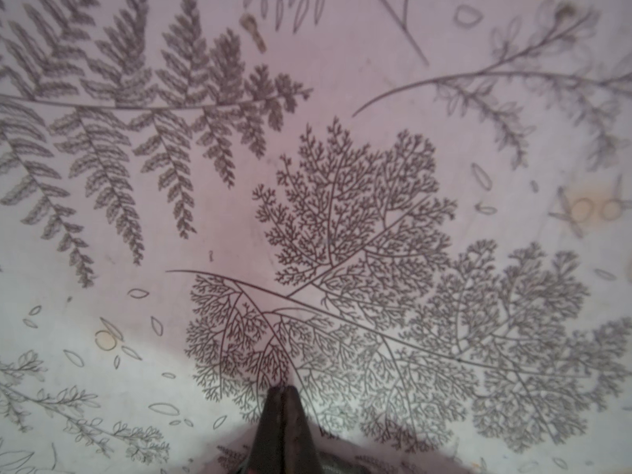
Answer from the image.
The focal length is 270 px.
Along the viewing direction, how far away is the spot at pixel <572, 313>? The spot at pixel <572, 313> sits about 0.097 meters away.
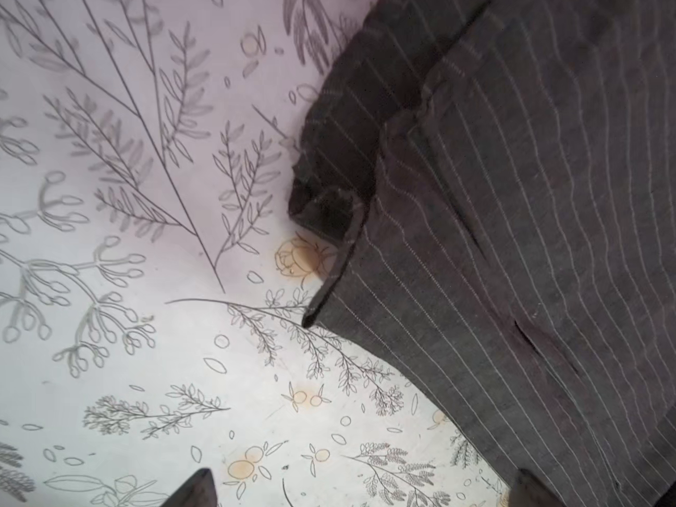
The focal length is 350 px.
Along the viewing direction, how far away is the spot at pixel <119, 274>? The spot at pixel <119, 274> sits about 0.136 meters away.
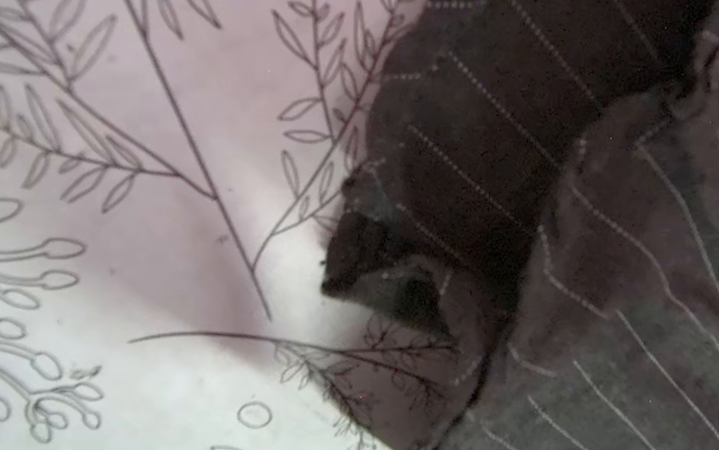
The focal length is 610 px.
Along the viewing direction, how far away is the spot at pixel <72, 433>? The spot at pixel <72, 433> sits about 0.119 meters away.
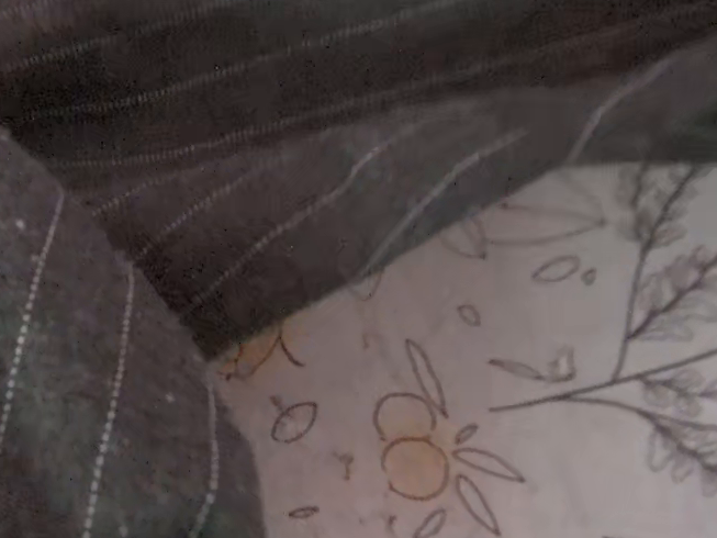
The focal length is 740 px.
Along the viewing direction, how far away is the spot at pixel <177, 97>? The spot at pixel <177, 97> sits about 0.140 meters away.
